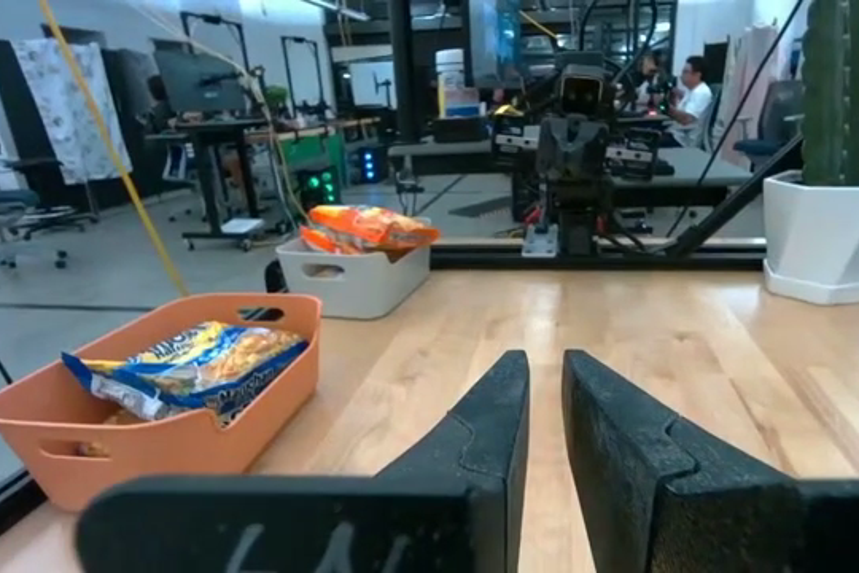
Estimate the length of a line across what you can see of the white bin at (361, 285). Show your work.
Actual size ≈ 16.4 cm
Edge pixels: (285, 275), (418, 285)
Size in pixels = √((418 - 285)² + (285 - 275)²) = 133 px
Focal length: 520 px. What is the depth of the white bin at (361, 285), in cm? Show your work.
Depth = focal length × actual size / size in pixels = 520 × 16.4 / 133 = 64.1 cm
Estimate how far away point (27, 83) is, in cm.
485.4
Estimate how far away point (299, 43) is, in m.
5.047
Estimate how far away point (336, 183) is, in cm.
518.8
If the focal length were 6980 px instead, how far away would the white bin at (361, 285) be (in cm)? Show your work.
Depth = focal length × actual size / size in pixels = 6980 × 16.4 / 133 = 860.7 cm
